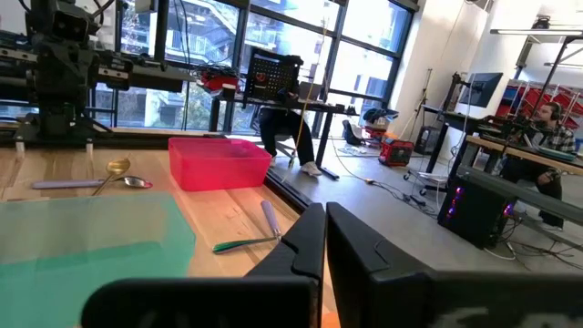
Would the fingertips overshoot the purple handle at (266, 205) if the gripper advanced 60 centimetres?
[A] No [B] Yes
[B] Yes
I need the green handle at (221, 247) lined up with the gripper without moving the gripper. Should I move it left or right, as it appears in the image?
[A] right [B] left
[A] right
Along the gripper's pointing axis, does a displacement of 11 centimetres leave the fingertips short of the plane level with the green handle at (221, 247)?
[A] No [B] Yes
[B] Yes
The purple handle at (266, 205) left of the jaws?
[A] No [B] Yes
[B] Yes
